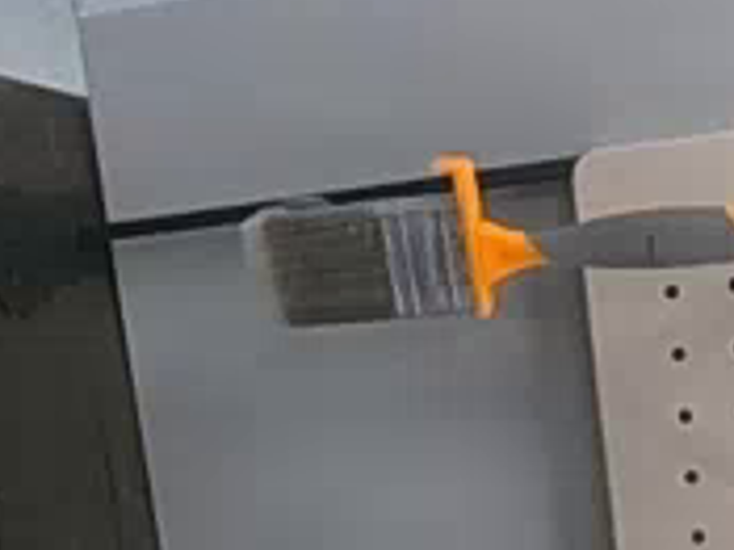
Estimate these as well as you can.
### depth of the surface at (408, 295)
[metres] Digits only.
0.381

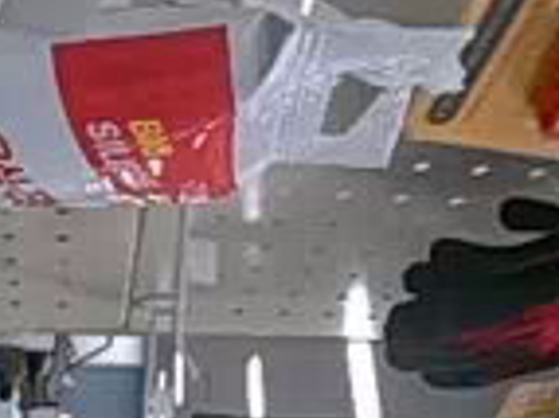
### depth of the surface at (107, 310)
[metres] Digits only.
0.534

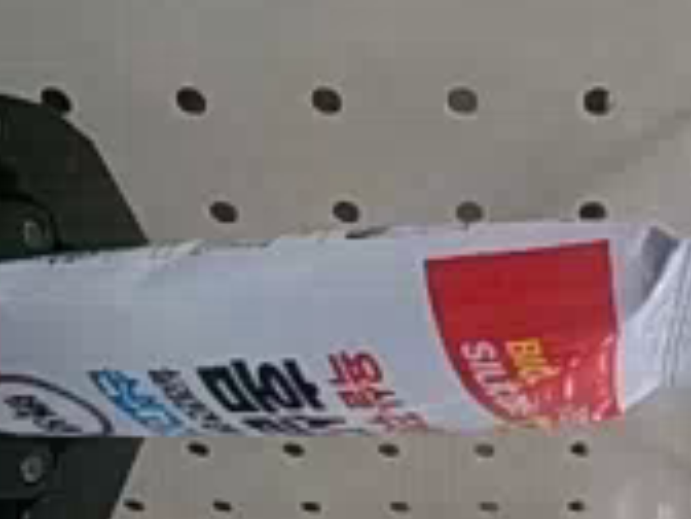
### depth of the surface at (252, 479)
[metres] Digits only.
0.288

